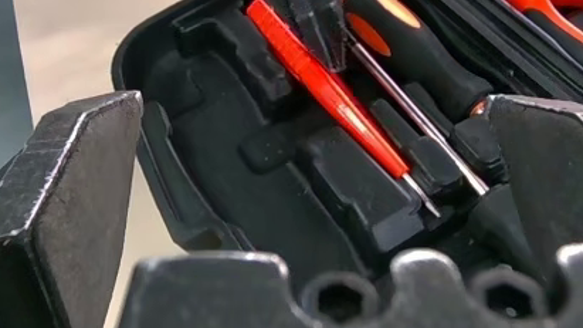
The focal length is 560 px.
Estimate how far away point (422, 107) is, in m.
0.217
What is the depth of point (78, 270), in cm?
6.9
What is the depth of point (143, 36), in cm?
24.0
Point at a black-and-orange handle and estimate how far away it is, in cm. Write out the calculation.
Location: (387, 26)
Edges: (389, 68), (428, 27)
Span in the image = √((428 - 389)² + (68 - 27)²) = 57 px
Physical span ≈ 2.3 cm
Depth = focal length · physical span / span in the image = 560 · 2.3 / 57 = 22.6 cm
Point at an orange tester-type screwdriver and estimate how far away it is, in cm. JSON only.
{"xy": [324, 85], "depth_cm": 21.9}
